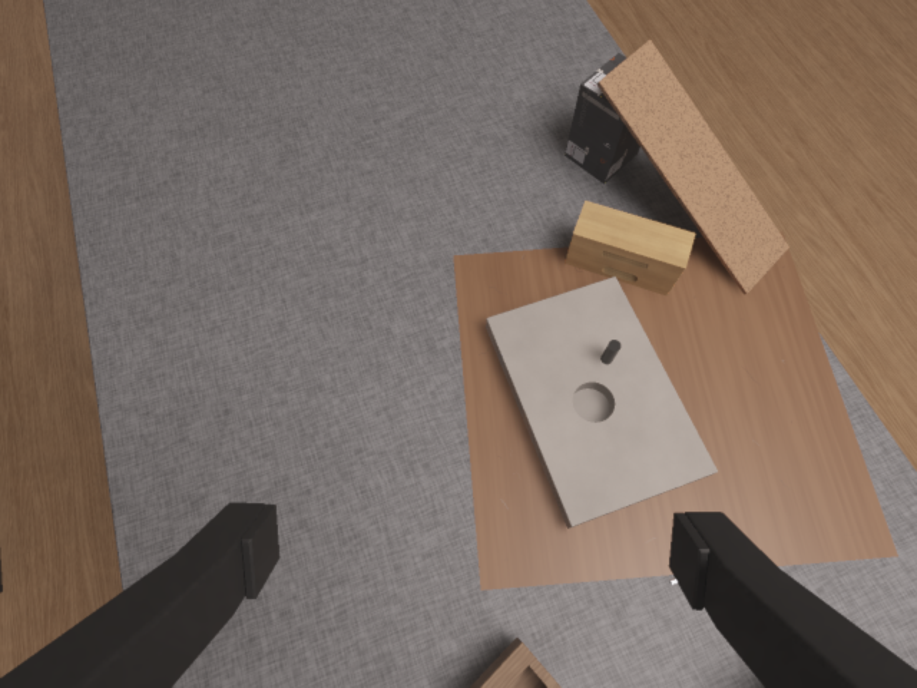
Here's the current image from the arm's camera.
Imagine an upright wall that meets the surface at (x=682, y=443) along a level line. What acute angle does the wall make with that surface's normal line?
~0°

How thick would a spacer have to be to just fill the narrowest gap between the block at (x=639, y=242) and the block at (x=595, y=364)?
~0.9 centimeters

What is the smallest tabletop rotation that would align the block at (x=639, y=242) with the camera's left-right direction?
~21°

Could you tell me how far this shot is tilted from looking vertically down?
~23°

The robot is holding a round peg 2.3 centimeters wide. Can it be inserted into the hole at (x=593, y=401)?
Yes

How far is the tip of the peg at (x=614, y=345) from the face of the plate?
~3.0 centimeters

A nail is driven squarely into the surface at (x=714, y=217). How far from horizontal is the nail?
~62°

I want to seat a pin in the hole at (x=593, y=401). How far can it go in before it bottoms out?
~1.7 centimeters

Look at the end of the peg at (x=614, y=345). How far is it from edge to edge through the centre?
~1.0 centimeters

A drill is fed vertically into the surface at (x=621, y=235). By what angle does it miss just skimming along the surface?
~90°

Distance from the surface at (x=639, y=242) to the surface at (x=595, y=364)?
~11.5 centimeters

